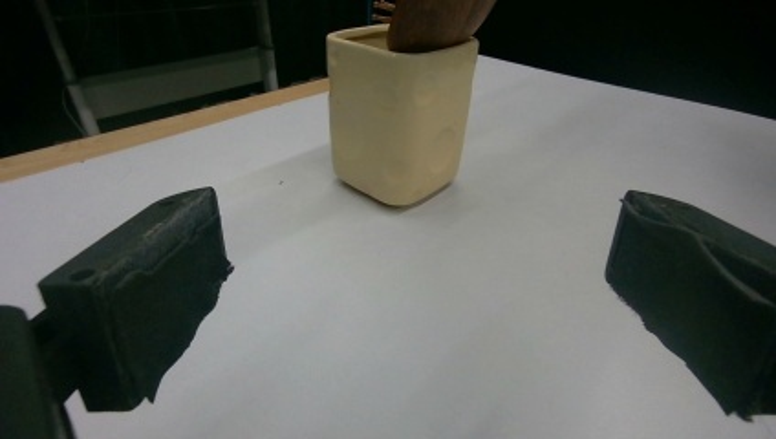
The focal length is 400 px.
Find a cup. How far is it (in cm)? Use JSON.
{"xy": [403, 114], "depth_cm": 24.7}
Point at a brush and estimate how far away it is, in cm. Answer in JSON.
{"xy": [434, 24], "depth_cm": 23.4}
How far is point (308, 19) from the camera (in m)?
1.76
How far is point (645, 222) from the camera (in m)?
0.07
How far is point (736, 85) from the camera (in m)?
0.62
